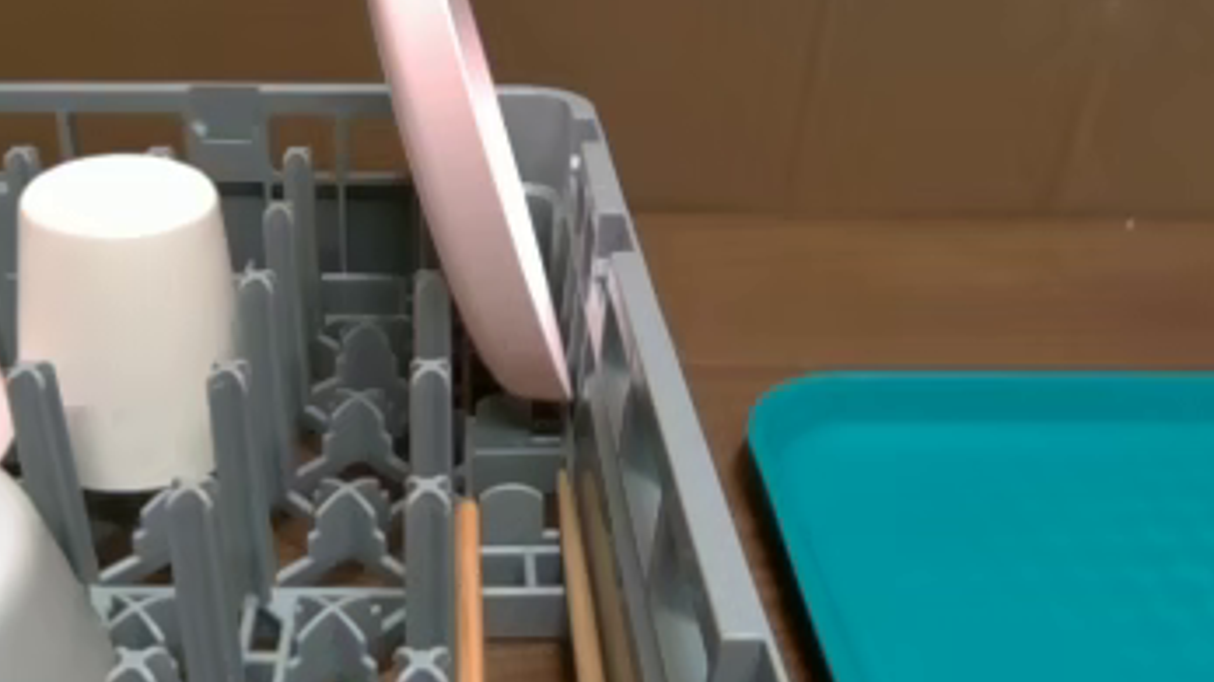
the white cup @ (124, 243) width across ... 6.2cm
true length of the white cup @ (124, 243) ... 10.0cm
sensor-to-white cup @ (124, 243) distance ... 31.2cm
